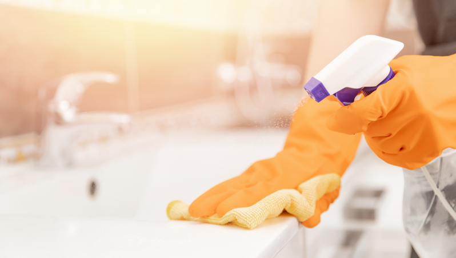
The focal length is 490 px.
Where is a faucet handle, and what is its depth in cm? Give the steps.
Location: (75, 92)
Edges: (50, 112), (107, 72)
Apparent size = √((107 - 50)² + (112 - 72)²) = 70 px
Real size ≈ 11.3 cm
Distance = focal length · real size / apparent size = 490 · 11.3 / 70 = 79.1 cm
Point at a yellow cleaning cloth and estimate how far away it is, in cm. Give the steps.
Location: (267, 204)
Edges: (170, 218), (339, 184)
Apparent size = √((339 - 170)² + (218 - 184)²) = 172 px
Real size ≈ 17.4 cm
Distance = focal length · real size / apparent size = 490 · 17.4 / 172 = 49.6 cm
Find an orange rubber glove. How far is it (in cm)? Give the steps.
Location: (288, 165)
Edges: (194, 216), (360, 134)
Apparent size = √((360 - 194)² + (216 - 134)²) = 185 px
Real size ≈ 21.2 cm
Distance = focal length · real size / apparent size = 490 · 21.2 / 185 = 56.2 cm
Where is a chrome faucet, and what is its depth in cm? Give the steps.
Location: (72, 120)
Edges: (40, 164), (104, 72)
Apparent size = √((104 - 40)² + (164 - 72)²) = 112 px
Real size ≈ 18.3 cm
Distance = focal length · real size / apparent size = 490 · 18.3 / 112 = 80.1 cm
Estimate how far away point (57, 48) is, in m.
0.867
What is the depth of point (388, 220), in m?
0.929
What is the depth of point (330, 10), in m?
0.684
